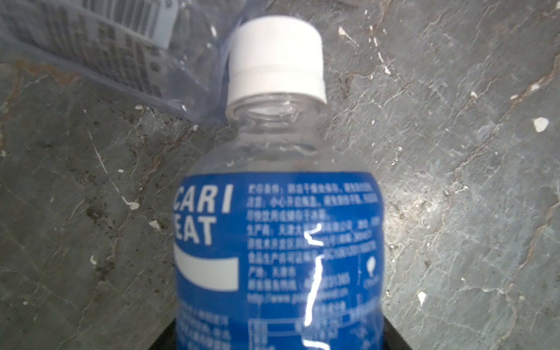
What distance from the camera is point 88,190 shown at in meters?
0.110

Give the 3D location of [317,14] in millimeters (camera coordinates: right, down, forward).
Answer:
(17, -68, 116)

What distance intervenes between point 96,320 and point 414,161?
0.160 metres

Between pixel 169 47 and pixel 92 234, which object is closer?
pixel 169 47

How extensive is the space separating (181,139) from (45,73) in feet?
0.207

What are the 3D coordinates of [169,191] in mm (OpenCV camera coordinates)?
(-49, 7, 112)

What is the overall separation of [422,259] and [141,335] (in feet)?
0.440

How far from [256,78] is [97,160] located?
0.086m

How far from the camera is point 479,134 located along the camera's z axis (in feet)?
0.399

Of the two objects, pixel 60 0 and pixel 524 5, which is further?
pixel 524 5

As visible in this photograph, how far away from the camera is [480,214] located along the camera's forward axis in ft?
0.401

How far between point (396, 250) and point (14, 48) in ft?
0.618

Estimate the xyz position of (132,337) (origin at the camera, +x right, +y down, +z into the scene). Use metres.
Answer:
(-0.066, 0.068, 0.112)

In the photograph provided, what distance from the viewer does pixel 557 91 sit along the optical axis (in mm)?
124

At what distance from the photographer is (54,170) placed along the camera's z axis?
0.109 meters

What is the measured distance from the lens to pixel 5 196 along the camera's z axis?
0.108 m

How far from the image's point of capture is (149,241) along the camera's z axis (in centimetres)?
11.2

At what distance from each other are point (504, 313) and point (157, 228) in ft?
0.559

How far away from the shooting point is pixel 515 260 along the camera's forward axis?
0.406 ft

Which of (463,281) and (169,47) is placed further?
(463,281)

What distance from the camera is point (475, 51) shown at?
121mm
